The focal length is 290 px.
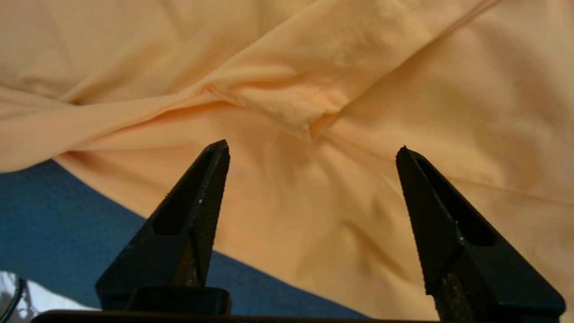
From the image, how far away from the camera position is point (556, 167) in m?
0.12

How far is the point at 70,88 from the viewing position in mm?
160

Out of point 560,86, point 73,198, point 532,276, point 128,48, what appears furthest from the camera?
point 73,198

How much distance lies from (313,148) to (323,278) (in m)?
0.07

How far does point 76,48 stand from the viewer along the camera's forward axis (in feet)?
0.50

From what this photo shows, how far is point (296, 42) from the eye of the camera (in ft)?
0.42

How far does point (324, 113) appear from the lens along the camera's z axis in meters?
0.14

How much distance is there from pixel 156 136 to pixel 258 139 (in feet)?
0.19

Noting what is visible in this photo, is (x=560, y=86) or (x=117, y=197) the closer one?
(x=560, y=86)

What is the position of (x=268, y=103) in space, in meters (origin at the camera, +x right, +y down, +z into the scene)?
(-0.009, -0.029, 0.141)

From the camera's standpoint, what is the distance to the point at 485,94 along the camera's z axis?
0.12 meters

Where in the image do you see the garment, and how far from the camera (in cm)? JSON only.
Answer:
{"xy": [309, 94], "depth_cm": 13.9}

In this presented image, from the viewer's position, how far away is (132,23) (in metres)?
0.14

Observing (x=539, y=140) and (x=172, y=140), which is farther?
(x=172, y=140)

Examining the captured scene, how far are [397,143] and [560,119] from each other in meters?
0.06

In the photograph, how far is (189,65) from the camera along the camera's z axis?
0.15 metres

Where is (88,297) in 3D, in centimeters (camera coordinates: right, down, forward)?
(-16.7, 11.2, 23.8)

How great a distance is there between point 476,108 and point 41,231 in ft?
0.95
